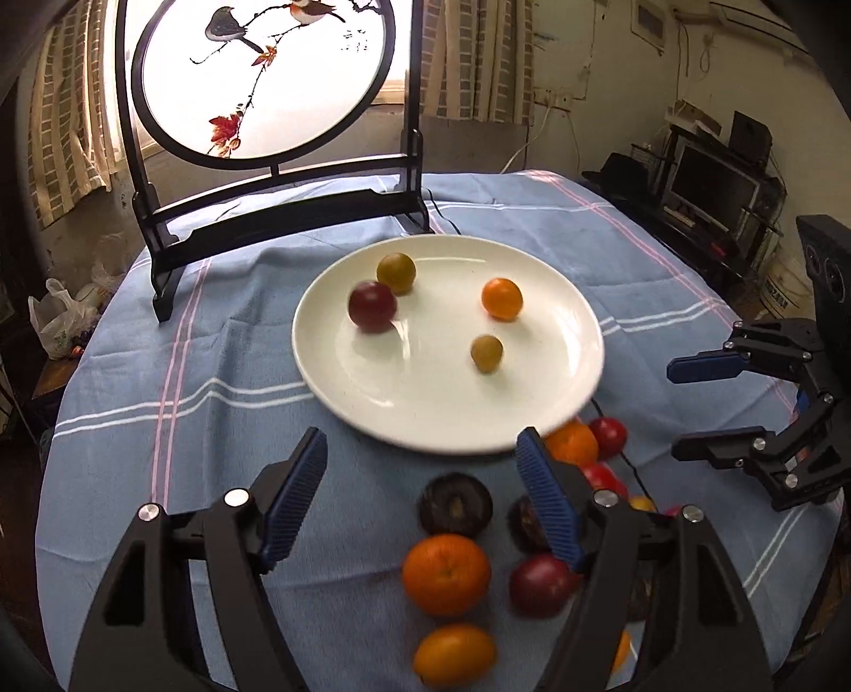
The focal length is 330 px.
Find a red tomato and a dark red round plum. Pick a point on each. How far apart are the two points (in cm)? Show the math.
Red tomato: at (610, 433), depth: about 19.1 cm
Dark red round plum: at (370, 301), depth: about 25.8 cm
Offset across the image: about 19.5 cm
Depth offset = 25.8 - 19.1 = 6.7 cm
Straight-line distance = sqrt(offset across the image^2 + depth offset^2) = sqrt(19.5^2 + 6.7^2) = 20.6 cm
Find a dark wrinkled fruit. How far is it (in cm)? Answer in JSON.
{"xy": [456, 503], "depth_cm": 16.7}
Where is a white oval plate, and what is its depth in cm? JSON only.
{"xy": [409, 385], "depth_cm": 24.0}
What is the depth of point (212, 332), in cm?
27.4
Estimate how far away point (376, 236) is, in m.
0.417
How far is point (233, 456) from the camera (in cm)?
18.7
